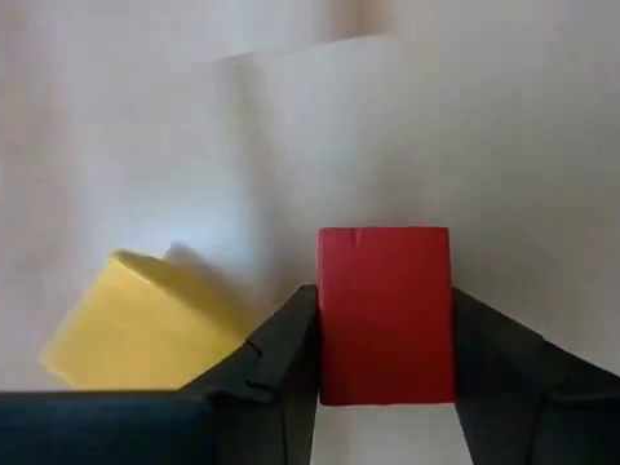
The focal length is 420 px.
[request] What's the camera's distance to pixel (x=536, y=306)? I need it in millimeters. Use a full sentence.
[reply] Looking through the camera, pixel (x=536, y=306) is about 112 mm away.
[request] Distance, the red block seen at (x=384, y=314) to pixel (x=463, y=171)? I need it in millimeters. Use a full sentence.
[reply] The actual distance between the red block seen at (x=384, y=314) and pixel (x=463, y=171) is close to 49 mm.
[request] Check if the red block seen at (x=384, y=314) is closer to camera than pixel (x=468, y=287).
[reply] yes
[request] If I drew a straight line from pixel (x=31, y=48) to pixel (x=178, y=289), how long would it be? I need it in millimeters. Use a full sentence.
[reply] A string stretched from pixel (x=31, y=48) to pixel (x=178, y=289) would measure 77 mm.
[request] Determine whether pixel (x=62, y=215) is located at a distance greater than 270 mm from the camera.
[reply] no
[request] Work out how far pixel (x=184, y=138) is from the camera's viewpoint. I need it in millimeters. Use a full sentence.
[reply] Along the camera's viewing axis, pixel (x=184, y=138) is 114 mm out.
[request] Pixel (x=31, y=48) is how far from the camera? I need it in millimeters. Use a full sentence.
[reply] The range from the camera to pixel (x=31, y=48) is 114 mm.
